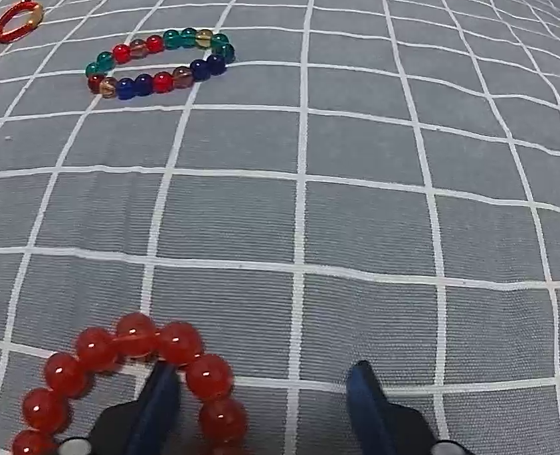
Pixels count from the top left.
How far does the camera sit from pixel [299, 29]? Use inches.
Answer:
8.5 in
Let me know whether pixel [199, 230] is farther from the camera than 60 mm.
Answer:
yes
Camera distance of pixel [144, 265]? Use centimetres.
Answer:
13.0 cm
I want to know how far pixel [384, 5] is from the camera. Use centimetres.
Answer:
24.6 cm
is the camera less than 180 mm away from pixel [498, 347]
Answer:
yes
